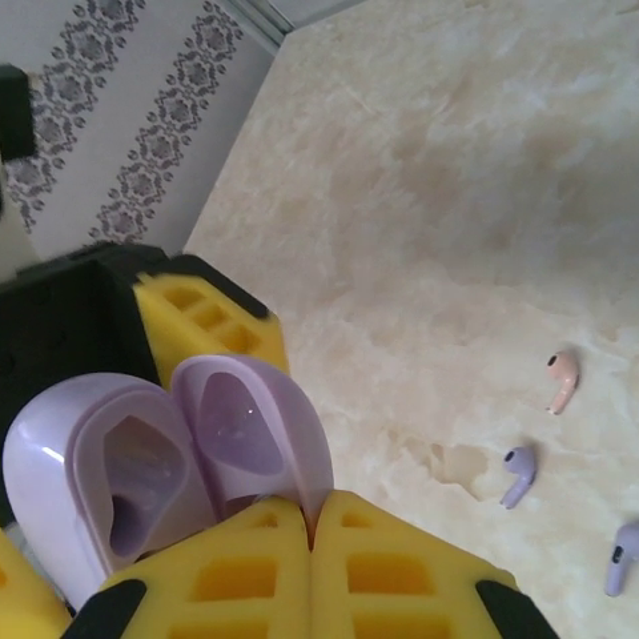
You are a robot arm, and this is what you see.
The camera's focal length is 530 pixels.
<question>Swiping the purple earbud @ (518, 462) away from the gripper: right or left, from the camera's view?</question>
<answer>right</answer>
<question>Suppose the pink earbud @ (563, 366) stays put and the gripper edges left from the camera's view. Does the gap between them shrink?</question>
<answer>no</answer>
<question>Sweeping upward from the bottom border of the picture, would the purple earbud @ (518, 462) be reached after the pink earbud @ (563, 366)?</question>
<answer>no</answer>
